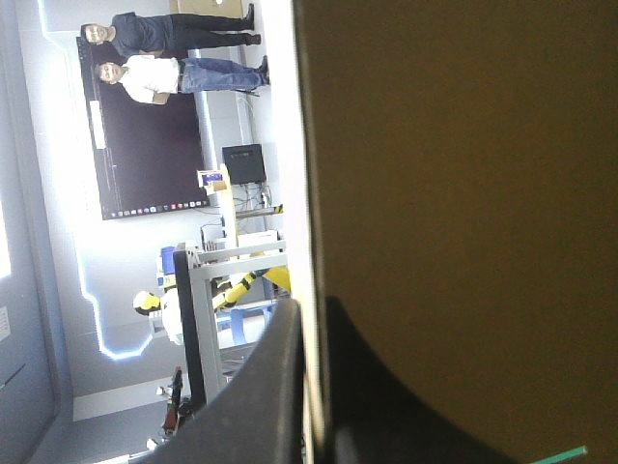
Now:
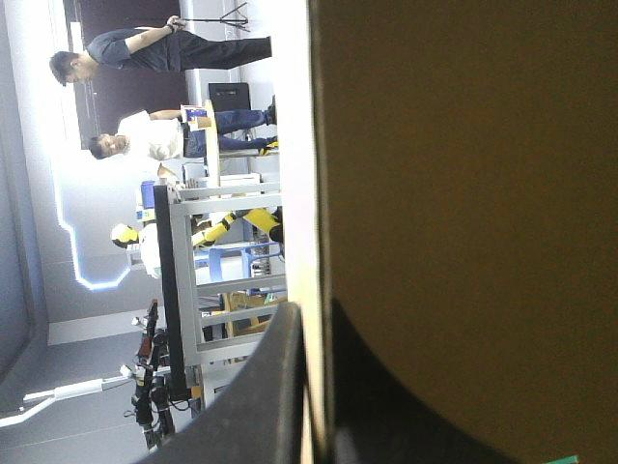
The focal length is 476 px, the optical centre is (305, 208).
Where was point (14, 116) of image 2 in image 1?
[39, 193]
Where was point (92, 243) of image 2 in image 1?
[115, 312]
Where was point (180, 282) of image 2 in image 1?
[202, 345]
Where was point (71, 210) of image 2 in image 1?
[94, 281]
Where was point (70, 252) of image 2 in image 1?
[94, 323]
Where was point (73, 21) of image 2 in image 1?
[92, 99]
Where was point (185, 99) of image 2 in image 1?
[201, 165]
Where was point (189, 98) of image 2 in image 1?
[205, 164]
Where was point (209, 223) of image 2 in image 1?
[229, 284]
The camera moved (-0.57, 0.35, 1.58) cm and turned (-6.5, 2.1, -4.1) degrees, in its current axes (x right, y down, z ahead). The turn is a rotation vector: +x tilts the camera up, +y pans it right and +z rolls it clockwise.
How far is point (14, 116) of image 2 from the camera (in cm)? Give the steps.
Same point in image 1: (39, 193)
Lens distortion: small
With the camera's turn undone = (39, 193) rotated by (6.5, -2.1, 4.1) degrees = (16, 117)
Disparity in x = 16 - 14 = 2 px, too small to triangulate
Depth ≈ 459.6 cm
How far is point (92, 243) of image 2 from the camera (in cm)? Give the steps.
Same point in image 1: (115, 312)
Lens distortion: small
With the camera's turn undone = (115, 312) rotated by (6.5, -2.1, 4.1) degrees = (93, 243)
Disparity in x = 93 - 92 = 1 px, too small to triangulate
Depth ≈ 473.4 cm
